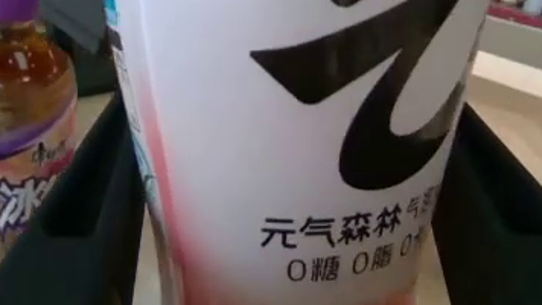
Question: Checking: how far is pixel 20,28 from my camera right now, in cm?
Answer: 21

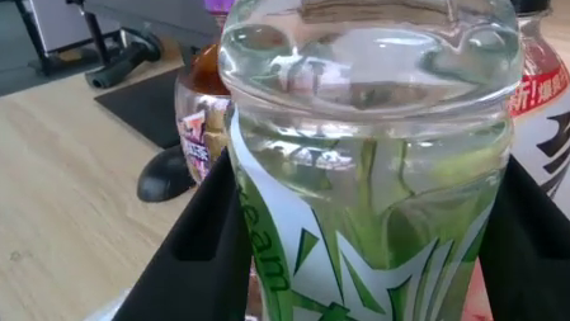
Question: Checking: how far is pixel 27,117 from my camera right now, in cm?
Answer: 59

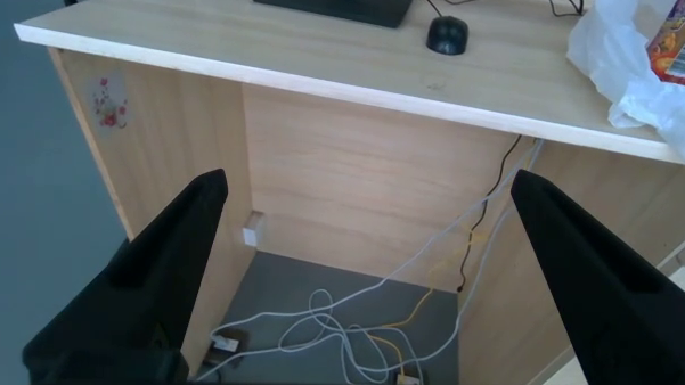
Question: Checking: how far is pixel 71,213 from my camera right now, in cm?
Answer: 132

